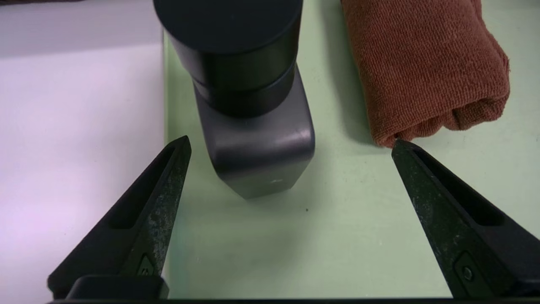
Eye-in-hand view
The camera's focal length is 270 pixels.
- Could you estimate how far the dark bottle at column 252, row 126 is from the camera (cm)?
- Approximately 8.3 centimeters.
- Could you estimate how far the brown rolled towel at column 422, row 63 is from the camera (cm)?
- Approximately 14.5 centimeters.
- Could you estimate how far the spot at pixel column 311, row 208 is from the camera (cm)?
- Approximately 17.9 centimeters.
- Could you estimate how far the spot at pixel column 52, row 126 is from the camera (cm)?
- Approximately 19.5 centimeters.
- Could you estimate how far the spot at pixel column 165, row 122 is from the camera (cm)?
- Approximately 19.6 centimeters.
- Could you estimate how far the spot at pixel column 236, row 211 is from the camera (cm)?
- Approximately 17.8 centimeters.
